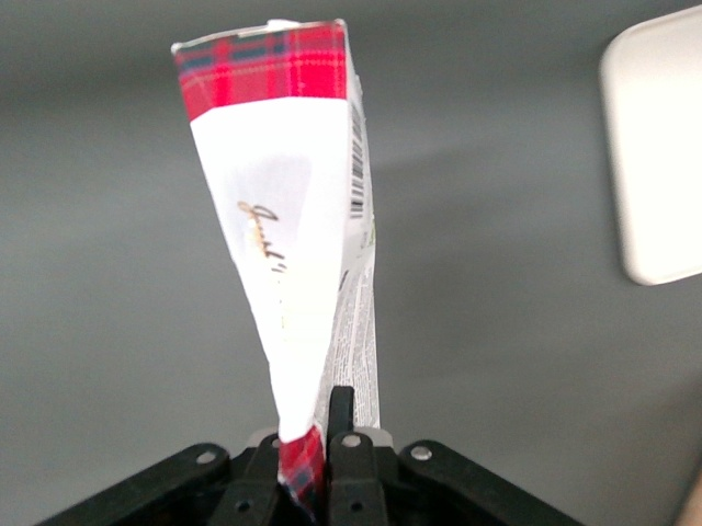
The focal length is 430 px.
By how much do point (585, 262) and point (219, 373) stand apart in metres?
0.411

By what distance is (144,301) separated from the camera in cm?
43.0

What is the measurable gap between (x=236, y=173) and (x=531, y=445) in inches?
20.71

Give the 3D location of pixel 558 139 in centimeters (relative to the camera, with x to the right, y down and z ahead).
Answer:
(20.7, -13.1, 42.9)

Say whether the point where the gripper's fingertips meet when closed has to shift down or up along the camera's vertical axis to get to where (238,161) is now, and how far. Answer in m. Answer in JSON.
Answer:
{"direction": "up", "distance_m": 0.077}

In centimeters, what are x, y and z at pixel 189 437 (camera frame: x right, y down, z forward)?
(-18.2, 18.6, 46.6)

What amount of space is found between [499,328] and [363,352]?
319mm

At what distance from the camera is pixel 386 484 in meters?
0.104

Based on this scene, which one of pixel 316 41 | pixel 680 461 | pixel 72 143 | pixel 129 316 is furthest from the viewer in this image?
pixel 680 461

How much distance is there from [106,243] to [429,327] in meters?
0.338

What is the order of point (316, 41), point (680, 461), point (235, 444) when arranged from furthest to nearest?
point (680, 461) → point (235, 444) → point (316, 41)

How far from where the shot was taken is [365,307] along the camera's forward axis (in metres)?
0.188

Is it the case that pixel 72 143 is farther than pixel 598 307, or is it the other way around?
pixel 598 307

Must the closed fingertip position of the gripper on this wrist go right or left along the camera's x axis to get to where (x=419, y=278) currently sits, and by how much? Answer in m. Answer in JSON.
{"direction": "right", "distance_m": 0.081}

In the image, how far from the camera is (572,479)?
1.705ft

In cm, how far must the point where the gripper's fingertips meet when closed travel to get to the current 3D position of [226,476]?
5.7

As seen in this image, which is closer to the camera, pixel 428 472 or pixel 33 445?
pixel 428 472

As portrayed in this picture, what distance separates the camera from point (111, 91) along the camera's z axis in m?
0.387

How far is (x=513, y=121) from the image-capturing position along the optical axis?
0.422 metres

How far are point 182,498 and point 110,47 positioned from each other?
41.6cm

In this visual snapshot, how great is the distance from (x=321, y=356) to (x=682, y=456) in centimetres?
62.8

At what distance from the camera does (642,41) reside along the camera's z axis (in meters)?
0.413

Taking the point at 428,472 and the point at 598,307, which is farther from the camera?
the point at 598,307

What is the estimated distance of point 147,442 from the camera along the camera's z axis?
46.4 cm

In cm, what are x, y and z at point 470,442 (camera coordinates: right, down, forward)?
(13.6, 20.3, 49.6)

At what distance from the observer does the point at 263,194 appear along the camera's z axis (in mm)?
98

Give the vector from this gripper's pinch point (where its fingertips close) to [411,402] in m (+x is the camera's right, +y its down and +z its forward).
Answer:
(0.077, 0.099, 0.315)
